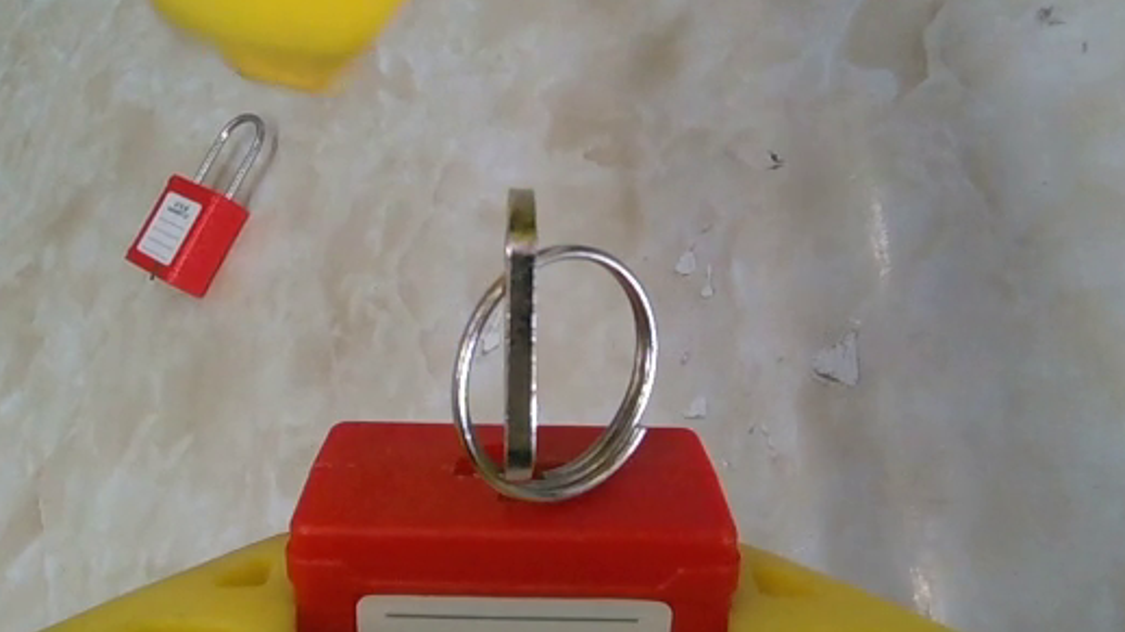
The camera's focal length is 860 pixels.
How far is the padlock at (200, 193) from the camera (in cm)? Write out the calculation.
True span: about 4.1 cm
Endpoints: (171, 177), (247, 220)
Apparent span = sqrt((247 - 171)^2 + (220 - 177)^2) = 87 px
Distance = focal length * true span / apparent span = 860 * 4.1 / 87 = 40.5 cm
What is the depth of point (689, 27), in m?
0.310
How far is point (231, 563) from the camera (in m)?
0.085
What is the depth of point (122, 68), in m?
0.488
